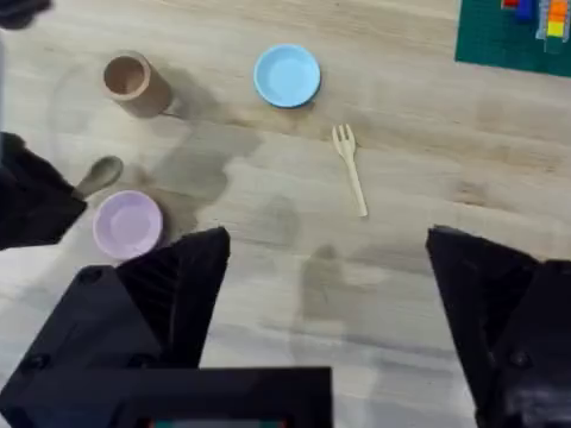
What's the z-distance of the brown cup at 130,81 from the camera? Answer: I'd say 0.520m.
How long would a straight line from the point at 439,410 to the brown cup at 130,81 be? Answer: Roughly 0.513m in a straight line.
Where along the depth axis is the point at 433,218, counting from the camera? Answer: The camera is 0.496m from the point at 433,218.
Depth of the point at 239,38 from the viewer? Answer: Close to 0.543m.
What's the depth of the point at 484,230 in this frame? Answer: Roughly 0.489m.
